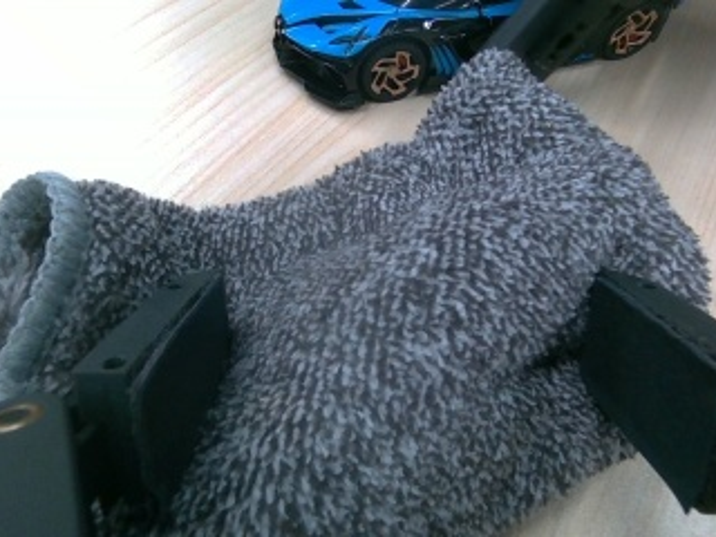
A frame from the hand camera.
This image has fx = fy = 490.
**Tell me whether the bunched grey terry cloth near x=421, y=336 is closer to the camera than the spot at x=146, y=32. Answer yes or no.**
Yes.

**Between the spot at x=397, y=334 and the spot at x=198, y=112, how much farther out is the latter, in centimeters?**
8.6 centimeters.

**Could you work out the distance between the bunched grey terry cloth near x=421, y=336 and the spot at x=251, y=428, in centimeters?**
2.9 centimeters.

